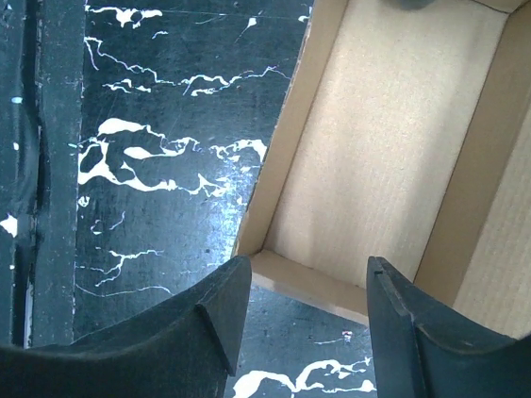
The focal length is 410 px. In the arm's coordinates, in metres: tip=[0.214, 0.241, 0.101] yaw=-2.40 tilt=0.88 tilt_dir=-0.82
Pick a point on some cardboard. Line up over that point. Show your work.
Cardboard: pixel (402, 127)
Spot straight below the gripper: (312, 249)
Offset right in the picture ≈ 0.052 m
Offset up in the picture ≈ 0.068 m
Picture right, in the arm's axes = (cos(yaw), sin(yaw)) = (cos(-2.40), sin(-2.40)) = (-0.737, -0.675)
Picture up, in the arm's axes = (-sin(yaw), cos(yaw)) = (0.675, -0.737)
Move = offset right * picture right + offset up * picture up = 0.052 * (-0.737, -0.675) + 0.068 * (0.675, -0.737) = (0.008, -0.085) m
Goal = tip + move = (0.214, 0.241) + (0.008, -0.085) = (0.222, 0.156) m
Distance to move = sqrt(0.008^2 + (-0.085)^2) = 0.085 m
Lined up before moving (within 0.02 m)? 0.085 >= 0.02, so no
